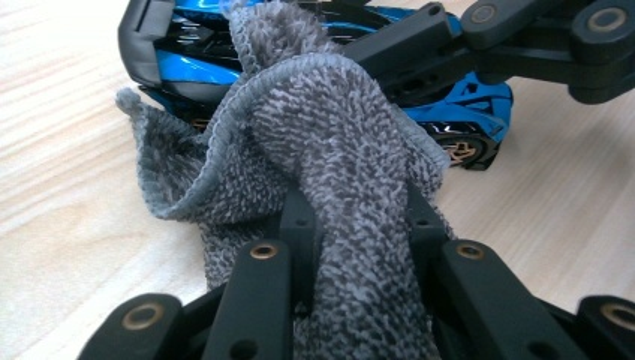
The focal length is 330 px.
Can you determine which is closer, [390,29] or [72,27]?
[390,29]

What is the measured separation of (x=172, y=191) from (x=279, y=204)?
2.6 centimetres

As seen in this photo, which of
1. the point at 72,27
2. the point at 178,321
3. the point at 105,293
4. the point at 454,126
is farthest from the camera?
the point at 72,27

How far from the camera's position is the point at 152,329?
52 millimetres

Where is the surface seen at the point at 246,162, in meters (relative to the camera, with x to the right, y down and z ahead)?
(-0.017, -0.004, 0.077)

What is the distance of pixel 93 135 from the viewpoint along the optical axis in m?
0.121

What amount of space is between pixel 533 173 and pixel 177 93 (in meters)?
0.149

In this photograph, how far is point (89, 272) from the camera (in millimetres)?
101

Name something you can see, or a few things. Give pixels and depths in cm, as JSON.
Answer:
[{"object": "bunched grey cloth", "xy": [337, 150], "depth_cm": 6.8}]

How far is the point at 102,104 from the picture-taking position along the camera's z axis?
128mm

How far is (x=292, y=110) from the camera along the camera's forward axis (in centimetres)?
7.1

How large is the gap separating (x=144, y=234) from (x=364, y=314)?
0.278 ft

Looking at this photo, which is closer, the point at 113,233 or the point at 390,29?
the point at 390,29

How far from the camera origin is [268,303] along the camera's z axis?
0.055m

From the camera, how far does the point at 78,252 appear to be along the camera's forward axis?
103 millimetres

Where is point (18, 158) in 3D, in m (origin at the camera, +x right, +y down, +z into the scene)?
(-0.105, -0.008, 0.114)

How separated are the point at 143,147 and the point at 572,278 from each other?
155 mm

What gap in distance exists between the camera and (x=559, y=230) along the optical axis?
0.132 meters
